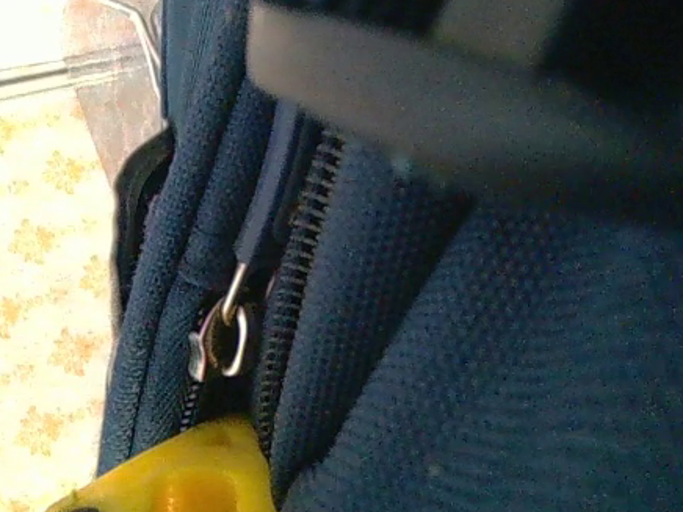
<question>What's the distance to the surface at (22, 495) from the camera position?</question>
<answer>679 millimeters</answer>
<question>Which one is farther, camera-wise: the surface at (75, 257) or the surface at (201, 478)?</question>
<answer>The surface at (75, 257)</answer>
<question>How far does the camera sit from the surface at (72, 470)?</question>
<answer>707 millimeters</answer>
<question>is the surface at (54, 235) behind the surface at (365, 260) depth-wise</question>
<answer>Yes</answer>
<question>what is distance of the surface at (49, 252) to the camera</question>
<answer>724 millimeters</answer>
